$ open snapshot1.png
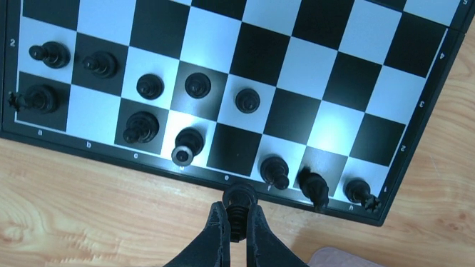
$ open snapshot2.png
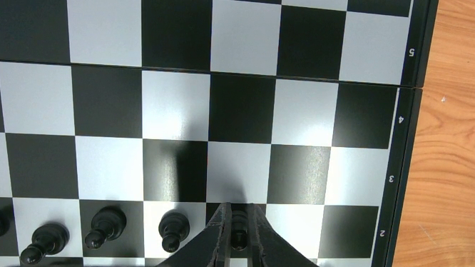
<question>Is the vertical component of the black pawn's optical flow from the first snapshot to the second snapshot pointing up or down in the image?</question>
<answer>Down</answer>
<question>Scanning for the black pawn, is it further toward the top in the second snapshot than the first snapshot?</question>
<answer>No</answer>
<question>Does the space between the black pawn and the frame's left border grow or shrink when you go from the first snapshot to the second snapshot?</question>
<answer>Grow</answer>
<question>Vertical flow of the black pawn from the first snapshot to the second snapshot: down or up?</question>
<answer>Down</answer>
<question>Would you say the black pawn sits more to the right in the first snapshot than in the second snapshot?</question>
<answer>No</answer>
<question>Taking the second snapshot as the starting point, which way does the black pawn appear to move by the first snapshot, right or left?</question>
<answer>Left</answer>
